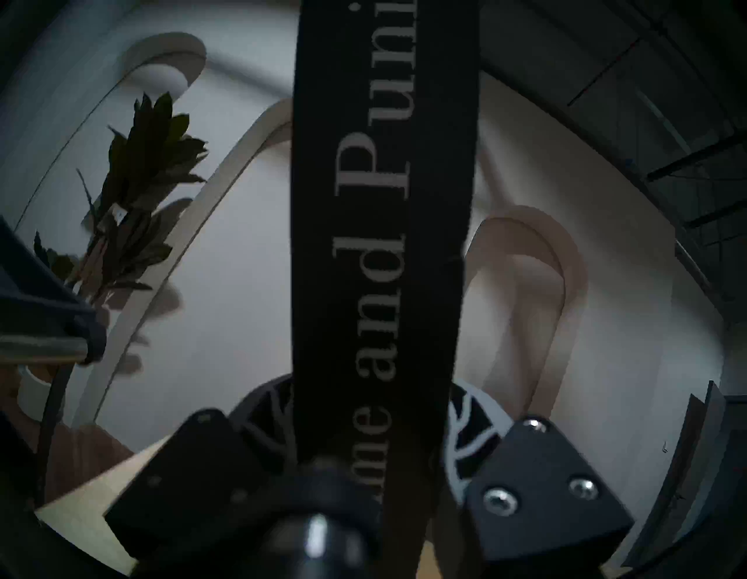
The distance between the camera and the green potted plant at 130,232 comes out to 1111 millimetres.
